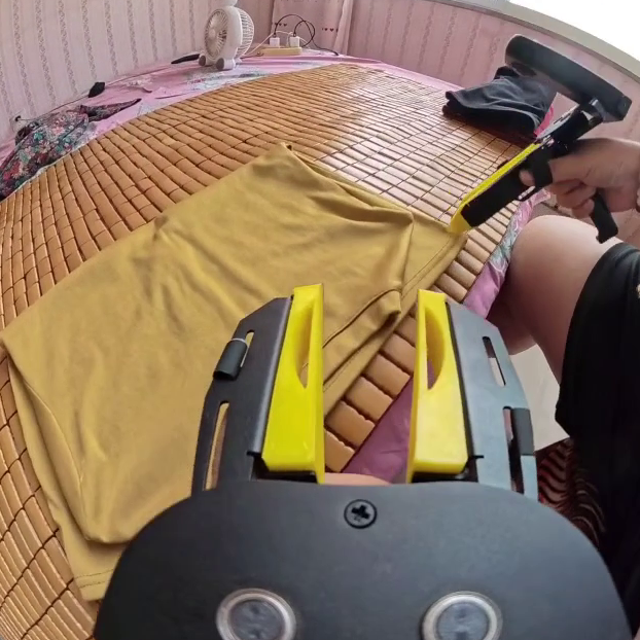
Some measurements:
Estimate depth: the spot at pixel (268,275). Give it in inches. About 11.2 inches from the camera.
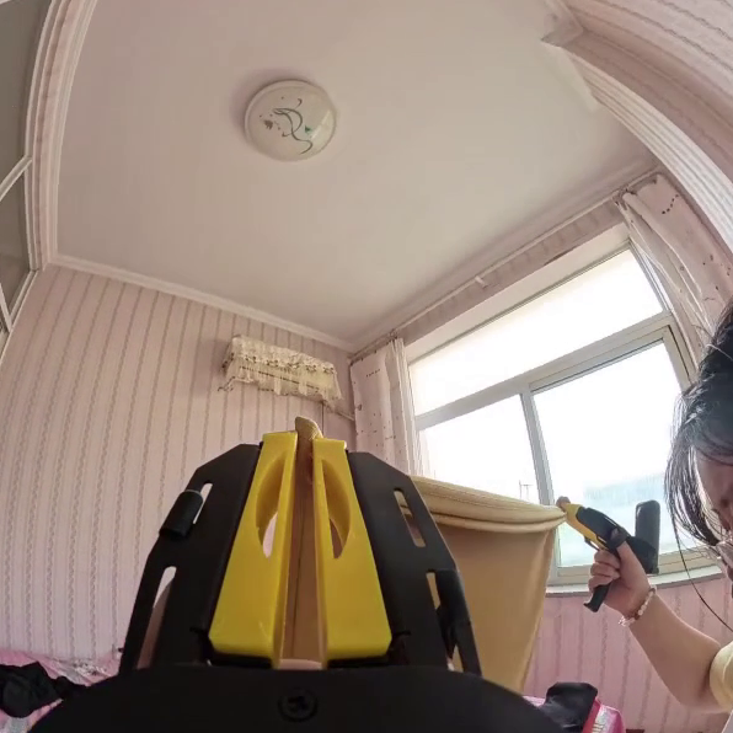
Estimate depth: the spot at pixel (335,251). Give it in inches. About 101.1 inches from the camera.
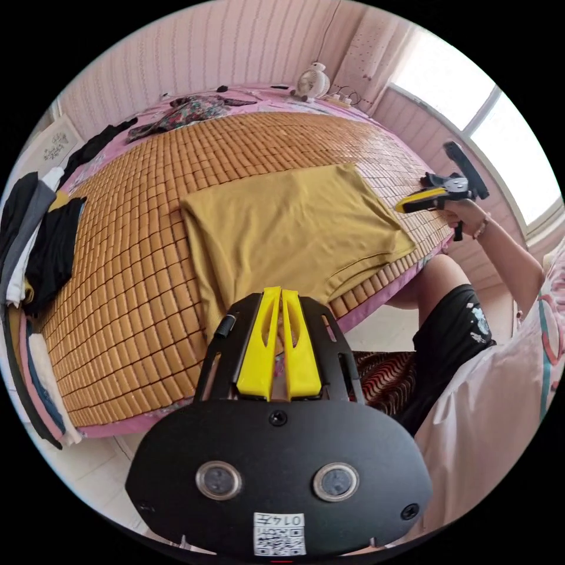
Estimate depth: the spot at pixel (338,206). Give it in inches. About 13.6 inches from the camera.
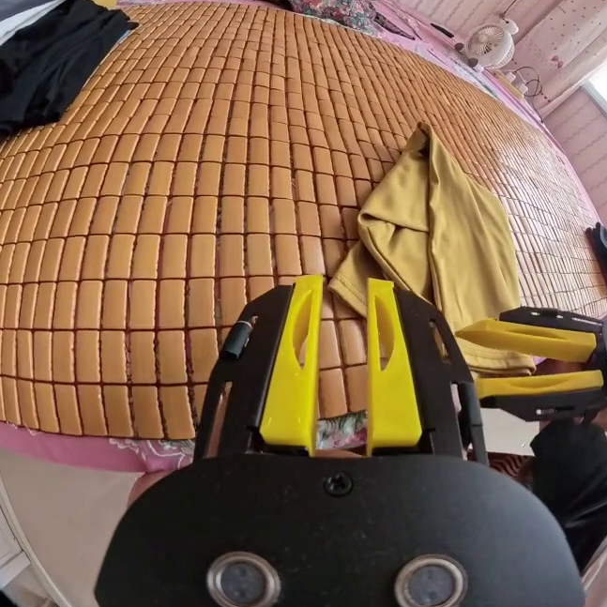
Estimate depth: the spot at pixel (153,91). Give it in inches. About 10.0 inches from the camera.
